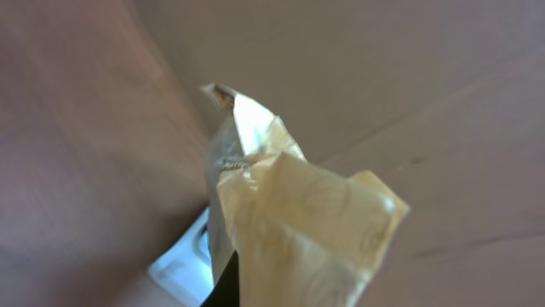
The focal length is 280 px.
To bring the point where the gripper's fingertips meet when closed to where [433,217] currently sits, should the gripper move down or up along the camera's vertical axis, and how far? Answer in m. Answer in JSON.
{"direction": "down", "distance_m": 0.030}

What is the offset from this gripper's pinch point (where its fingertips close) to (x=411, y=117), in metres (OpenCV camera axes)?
(0.134, -0.068, 0.165)

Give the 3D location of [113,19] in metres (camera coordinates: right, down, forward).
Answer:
(-0.235, -0.199, 0.411)

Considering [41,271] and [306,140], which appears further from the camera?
[306,140]

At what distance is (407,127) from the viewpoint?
0.27 metres

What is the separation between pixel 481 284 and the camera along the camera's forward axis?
267 millimetres

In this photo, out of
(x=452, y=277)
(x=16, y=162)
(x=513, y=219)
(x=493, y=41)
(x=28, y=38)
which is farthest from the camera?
(x=28, y=38)

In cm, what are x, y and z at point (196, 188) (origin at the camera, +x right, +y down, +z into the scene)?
(-9.8, 4.7, 36.7)

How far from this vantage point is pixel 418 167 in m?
0.27

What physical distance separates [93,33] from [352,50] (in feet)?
1.14

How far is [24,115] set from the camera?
282 mm

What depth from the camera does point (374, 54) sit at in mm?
264

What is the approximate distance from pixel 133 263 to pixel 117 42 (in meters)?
0.31

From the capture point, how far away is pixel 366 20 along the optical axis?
0.850 ft

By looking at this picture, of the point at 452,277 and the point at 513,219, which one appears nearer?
the point at 513,219

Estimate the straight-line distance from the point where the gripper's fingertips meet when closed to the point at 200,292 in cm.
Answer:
20.7

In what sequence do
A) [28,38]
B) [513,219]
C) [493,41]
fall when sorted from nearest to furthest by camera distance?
1. [493,41]
2. [513,219]
3. [28,38]

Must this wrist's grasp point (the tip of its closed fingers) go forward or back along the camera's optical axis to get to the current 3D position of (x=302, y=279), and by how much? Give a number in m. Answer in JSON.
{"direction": "back", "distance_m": 0.031}

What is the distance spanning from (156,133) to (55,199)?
136 mm

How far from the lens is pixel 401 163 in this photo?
27.8 centimetres

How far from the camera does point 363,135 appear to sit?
0.29 meters

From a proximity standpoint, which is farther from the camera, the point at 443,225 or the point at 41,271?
the point at 443,225

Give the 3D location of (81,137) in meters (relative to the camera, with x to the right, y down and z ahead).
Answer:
(-0.211, -0.016, 0.306)

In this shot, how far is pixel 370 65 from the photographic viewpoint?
26.8 cm

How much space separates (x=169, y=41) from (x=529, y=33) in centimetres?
41.6

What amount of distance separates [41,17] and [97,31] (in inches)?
2.37

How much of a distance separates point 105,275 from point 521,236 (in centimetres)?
38.0
